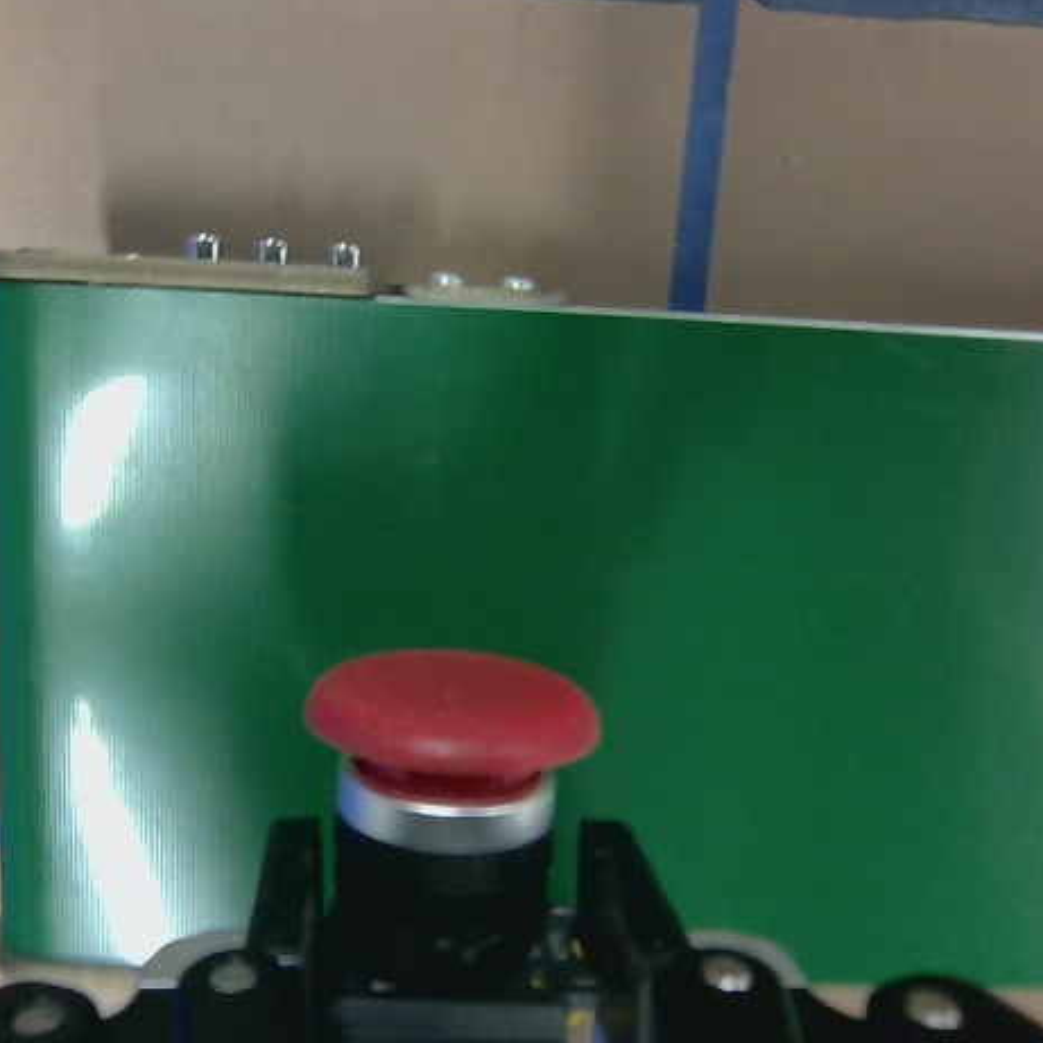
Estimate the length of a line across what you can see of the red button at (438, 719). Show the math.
Physical size ≈ 4.2 cm
Edge pixels: (312, 732), (591, 704)
Apparent size = √((591 - 312)² + (732 - 704)²) = 280 px
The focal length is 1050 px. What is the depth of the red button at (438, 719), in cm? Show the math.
Depth = focal length · physical size / apparent size = 1050 · 4.2 / 280 = 15.8 cm
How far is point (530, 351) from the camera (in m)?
0.21
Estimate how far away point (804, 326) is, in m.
0.21
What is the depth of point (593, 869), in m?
0.14
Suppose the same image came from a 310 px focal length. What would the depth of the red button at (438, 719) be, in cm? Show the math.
Depth = focal length · physical size / apparent size = 310 · 4.2 / 280 = 4.7 cm
